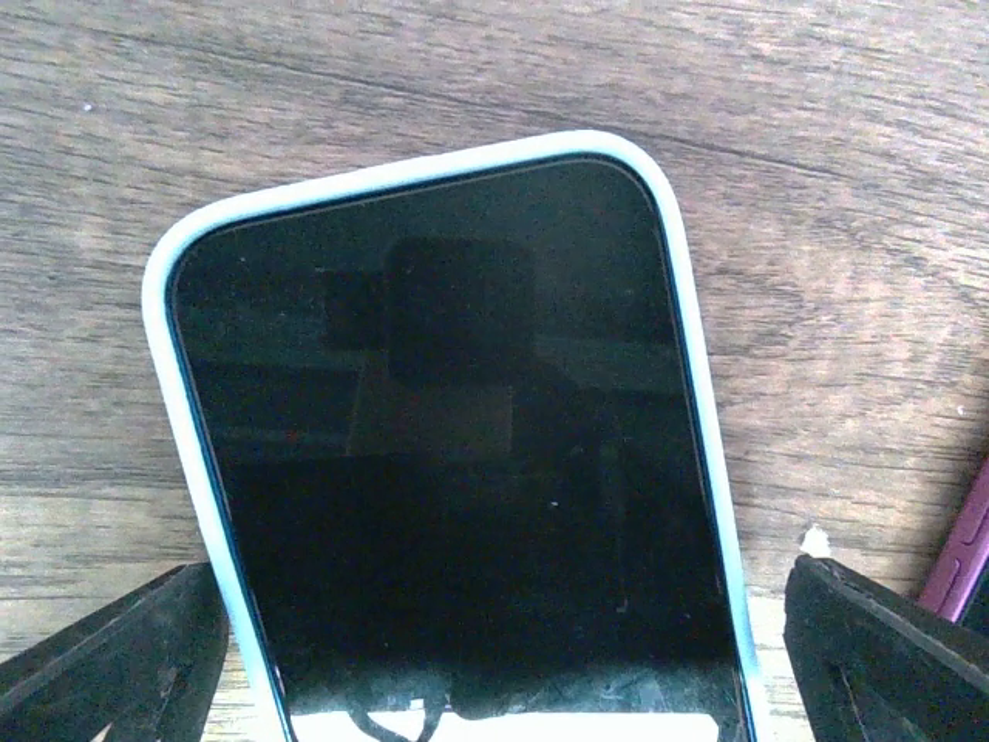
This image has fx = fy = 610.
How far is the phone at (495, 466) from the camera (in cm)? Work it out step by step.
Real span ≈ 8.0 cm
Opposite edges: (199, 520), (717, 427)
Apparent span = √((717 - 199)² + (520 - 427)²) = 526 px
Depth = focal length · real span / apparent span = 610 · 8.0 / 526 = 9.3 cm
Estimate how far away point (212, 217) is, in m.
0.085
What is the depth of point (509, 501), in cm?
9.4
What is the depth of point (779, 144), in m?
0.099
